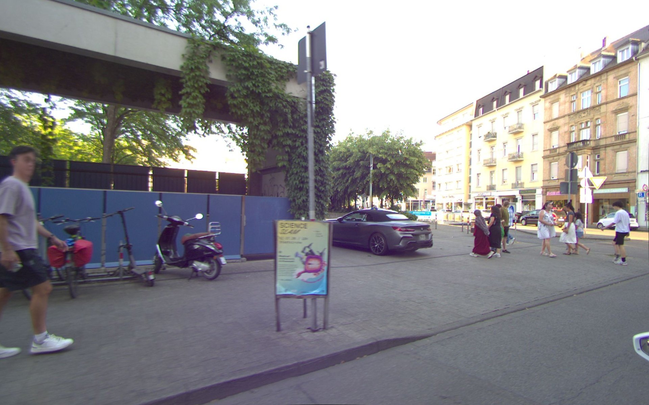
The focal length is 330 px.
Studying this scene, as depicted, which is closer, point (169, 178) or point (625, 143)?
point (169, 178)

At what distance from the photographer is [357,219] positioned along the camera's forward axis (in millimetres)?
11145

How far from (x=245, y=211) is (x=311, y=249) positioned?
4.68 meters

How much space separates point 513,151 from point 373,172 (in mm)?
34829

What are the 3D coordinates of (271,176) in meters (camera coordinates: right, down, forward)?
(-1.82, -0.92, 10.92)

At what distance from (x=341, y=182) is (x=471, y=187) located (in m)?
39.5

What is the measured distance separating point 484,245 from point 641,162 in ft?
109

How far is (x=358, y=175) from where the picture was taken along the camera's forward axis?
26544 millimetres

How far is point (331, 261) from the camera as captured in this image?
8.77m

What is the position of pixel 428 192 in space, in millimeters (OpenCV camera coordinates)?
(22364, -2680, 73109)

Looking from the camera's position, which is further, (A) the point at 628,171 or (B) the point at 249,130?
(A) the point at 628,171

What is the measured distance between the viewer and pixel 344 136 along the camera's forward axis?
28460mm

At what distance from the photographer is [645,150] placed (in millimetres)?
31509

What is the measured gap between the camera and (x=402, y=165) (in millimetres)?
23831

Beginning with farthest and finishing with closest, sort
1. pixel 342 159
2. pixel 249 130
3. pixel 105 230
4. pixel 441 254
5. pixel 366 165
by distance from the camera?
pixel 342 159 → pixel 366 165 → pixel 441 254 → pixel 249 130 → pixel 105 230

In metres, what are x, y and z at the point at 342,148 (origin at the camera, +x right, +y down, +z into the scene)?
(1.28, -4.46, 27.34)

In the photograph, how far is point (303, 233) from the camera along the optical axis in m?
3.95

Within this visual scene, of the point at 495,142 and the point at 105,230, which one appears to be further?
the point at 495,142

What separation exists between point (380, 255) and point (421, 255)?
1.28 m

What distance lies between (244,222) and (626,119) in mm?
41434

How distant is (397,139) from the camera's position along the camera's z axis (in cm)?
2543

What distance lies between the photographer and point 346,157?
1070 inches

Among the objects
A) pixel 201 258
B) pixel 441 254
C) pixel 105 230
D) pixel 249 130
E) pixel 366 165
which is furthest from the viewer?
pixel 366 165
